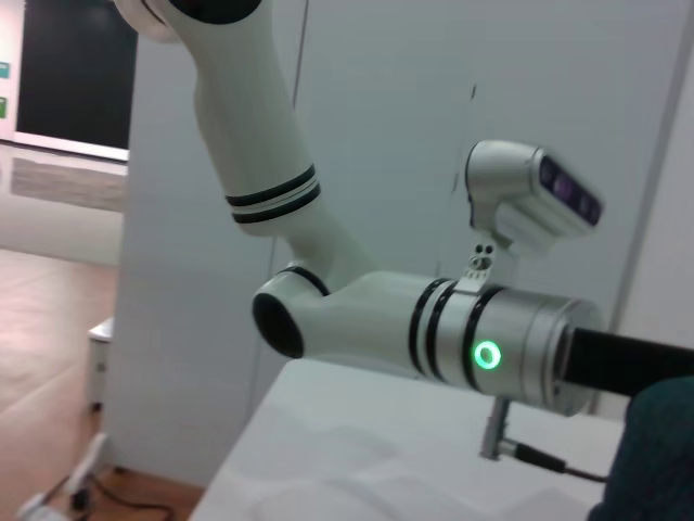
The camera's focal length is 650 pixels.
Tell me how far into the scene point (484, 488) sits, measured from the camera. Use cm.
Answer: around 48.8 centimeters
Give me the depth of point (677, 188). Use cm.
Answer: around 108.2 centimeters
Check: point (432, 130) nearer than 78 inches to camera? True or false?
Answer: true
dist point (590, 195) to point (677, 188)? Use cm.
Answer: around 85.5 centimeters
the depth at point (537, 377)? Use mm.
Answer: around 281 millimeters
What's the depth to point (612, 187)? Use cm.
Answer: around 116.7 centimeters
